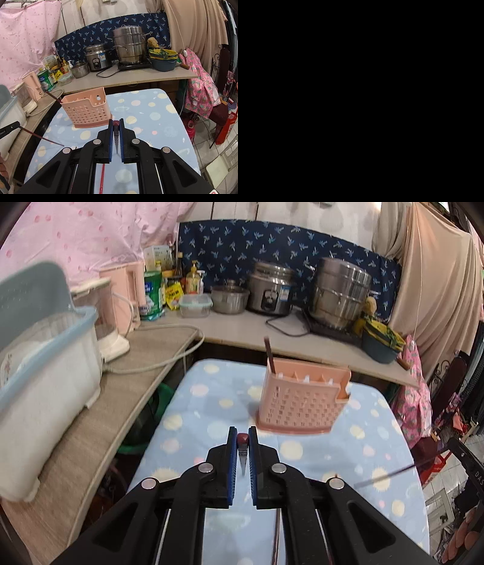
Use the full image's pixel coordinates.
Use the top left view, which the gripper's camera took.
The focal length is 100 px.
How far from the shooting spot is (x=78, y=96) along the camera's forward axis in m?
0.398

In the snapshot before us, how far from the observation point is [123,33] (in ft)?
2.106

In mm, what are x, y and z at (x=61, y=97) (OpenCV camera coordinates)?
(-494, 1, 748)

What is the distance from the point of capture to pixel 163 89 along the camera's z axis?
2.490 feet

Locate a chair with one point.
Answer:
(221, 114)

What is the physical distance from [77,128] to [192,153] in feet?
1.569

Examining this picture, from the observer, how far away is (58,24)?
0.899 meters

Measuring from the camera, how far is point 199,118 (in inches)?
38.42

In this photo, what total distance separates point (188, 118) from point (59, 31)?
202.4 cm

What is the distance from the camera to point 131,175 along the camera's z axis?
218 mm

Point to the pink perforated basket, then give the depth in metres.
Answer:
(84, 112), 0.367 metres

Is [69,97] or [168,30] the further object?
[168,30]

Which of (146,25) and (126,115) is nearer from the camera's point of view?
(126,115)

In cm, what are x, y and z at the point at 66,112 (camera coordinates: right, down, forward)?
(-22.0, 6.3, 37.1)

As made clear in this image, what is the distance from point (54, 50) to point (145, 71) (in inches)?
47.30

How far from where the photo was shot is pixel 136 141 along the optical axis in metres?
0.072

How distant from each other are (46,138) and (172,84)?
37.41 inches

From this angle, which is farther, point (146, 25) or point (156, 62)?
point (146, 25)

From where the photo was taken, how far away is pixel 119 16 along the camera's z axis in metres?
0.815

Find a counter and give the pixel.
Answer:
(131, 80)

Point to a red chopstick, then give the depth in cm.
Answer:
(102,179), 21.5 cm
